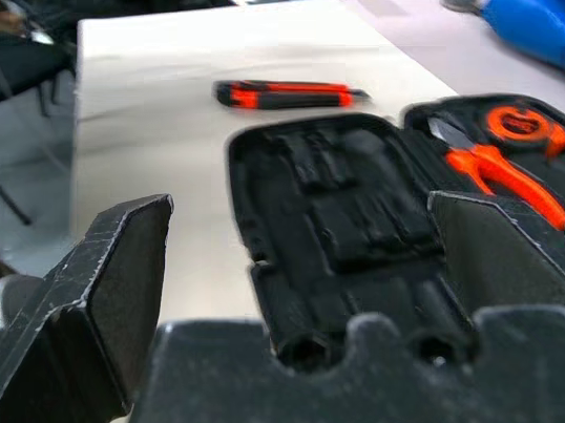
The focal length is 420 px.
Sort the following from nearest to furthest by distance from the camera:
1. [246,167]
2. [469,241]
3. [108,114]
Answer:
[469,241] < [246,167] < [108,114]

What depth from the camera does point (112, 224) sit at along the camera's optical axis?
0.073 metres

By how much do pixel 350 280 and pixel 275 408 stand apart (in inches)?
7.76

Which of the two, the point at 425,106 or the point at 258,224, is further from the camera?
the point at 425,106

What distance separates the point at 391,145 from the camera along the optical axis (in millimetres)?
309

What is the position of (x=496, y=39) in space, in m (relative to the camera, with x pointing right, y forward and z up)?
(0.265, 0.511, 0.214)

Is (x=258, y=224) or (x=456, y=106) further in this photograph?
(x=456, y=106)

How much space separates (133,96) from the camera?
1.329ft

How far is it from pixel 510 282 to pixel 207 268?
0.202m

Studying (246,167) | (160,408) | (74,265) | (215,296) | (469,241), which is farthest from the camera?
(246,167)

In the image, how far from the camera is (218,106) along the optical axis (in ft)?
1.290

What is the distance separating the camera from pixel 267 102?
0.380 m

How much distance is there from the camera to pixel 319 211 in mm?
264

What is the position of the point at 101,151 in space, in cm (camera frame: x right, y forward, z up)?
(-15.0, 34.0, 5.0)

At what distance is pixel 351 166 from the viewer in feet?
0.988

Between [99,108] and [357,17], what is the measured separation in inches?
14.73

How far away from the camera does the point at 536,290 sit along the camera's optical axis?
6.6 centimetres

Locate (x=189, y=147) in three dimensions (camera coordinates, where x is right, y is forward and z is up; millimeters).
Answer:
(-78, 346, 54)

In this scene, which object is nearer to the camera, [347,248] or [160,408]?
[160,408]

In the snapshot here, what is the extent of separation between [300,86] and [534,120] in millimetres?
196

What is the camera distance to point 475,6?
1.837 ft

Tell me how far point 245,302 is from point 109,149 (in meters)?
0.192

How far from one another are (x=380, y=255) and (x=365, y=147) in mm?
104
